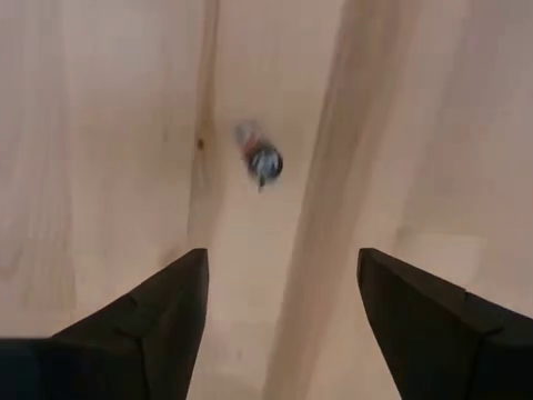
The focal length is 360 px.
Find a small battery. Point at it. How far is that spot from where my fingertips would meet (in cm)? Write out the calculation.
Where the fingertips would meet: at (284, 267), depth ≈ 11.0 cm
Small battery: at (261, 155), depth ≈ 14.4 cm
Forward = object depth − fingertip depth = 14.4 − 11.0 = 3.4 cm
Right of the fingertips ≈ -0.6 cm
Down from the fingertips ≈ -3.9 cm
Straight-line distance = √(forward² + right² + down²) = √(3.4² + (-0.6)² + (-3.9)²) = 5.2 cm
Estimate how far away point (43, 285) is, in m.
0.15
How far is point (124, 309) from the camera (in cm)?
6.6
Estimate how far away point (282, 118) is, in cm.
14.0
